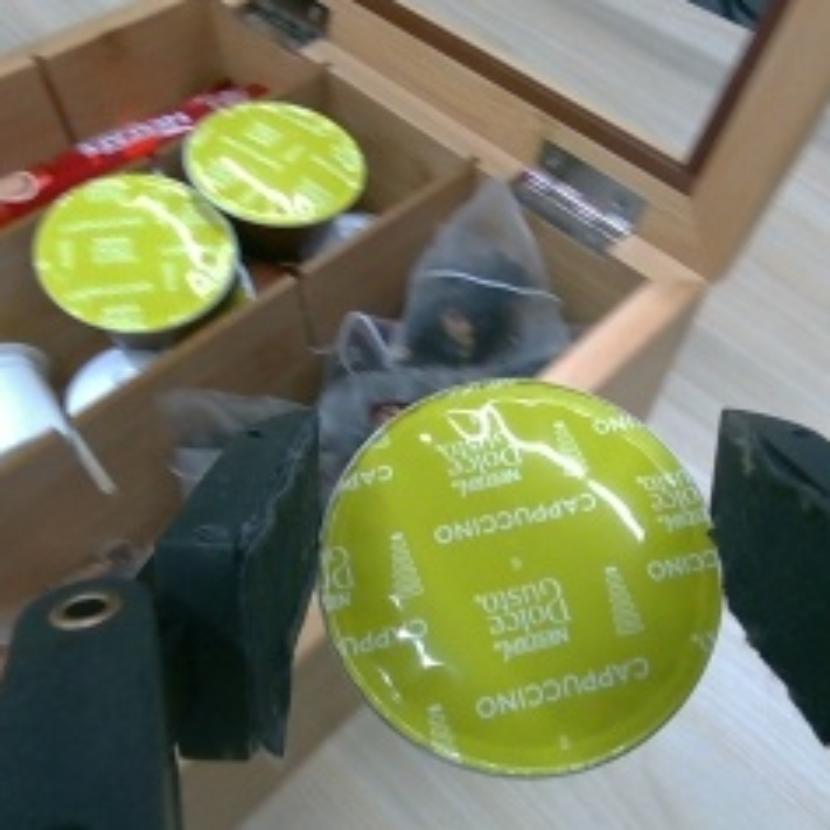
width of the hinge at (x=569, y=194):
1.9 cm
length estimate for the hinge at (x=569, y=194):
3.7 cm
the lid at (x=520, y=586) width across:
4.3 cm
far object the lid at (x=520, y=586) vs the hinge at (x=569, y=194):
The hinge
